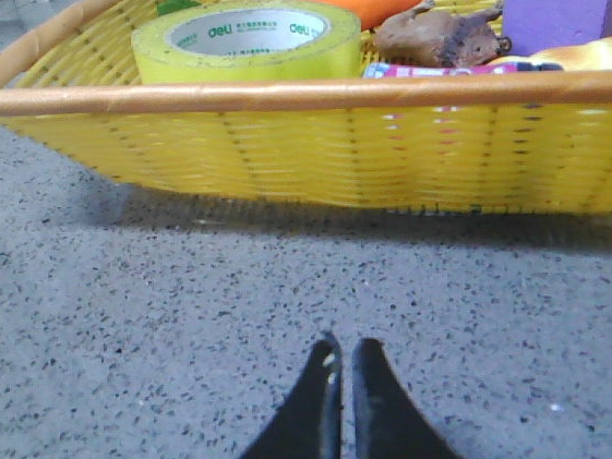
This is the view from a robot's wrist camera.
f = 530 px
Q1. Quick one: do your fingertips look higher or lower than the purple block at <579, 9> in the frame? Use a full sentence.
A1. The fingertips are lower in the frame.

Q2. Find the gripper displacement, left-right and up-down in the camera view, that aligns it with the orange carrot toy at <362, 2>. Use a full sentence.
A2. To line the gripper up with the orange carrot toy at <362, 2>, it should move 1.9 centimeters right and 8.9 centimeters up.

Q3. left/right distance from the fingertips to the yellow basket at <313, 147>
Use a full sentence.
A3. The side-to-side move that centers the gripper on the yellow basket at <313, 147> is 0.8 centimeters left.

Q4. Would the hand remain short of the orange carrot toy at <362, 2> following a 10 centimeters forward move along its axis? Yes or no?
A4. Yes

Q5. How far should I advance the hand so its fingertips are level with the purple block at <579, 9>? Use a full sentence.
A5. The gripper's remaining advance to be level with the purple block at <579, 9> is 21.4 centimeters.

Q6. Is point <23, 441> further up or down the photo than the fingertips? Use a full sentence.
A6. Point <23, 441> is further down in the photo.

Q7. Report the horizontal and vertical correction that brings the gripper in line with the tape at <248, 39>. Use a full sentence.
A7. The alignment correction needed for the tape at <248, 39> in the gripper's frame is 5.0 centimeters left and 6.7 centimeters up.

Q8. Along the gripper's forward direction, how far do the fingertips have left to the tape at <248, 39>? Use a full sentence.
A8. Along where the gripper points, the separation between its tips and the tape at <248, 39> is 23.0 centimeters.

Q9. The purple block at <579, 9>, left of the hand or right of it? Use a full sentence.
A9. For alignment with the purple block at <579, 9>, the direction of travel is right.

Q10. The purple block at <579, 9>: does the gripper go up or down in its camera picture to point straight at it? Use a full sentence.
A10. In this camera frame, the fingers aim at the purple block at <579, 9> once they move up.

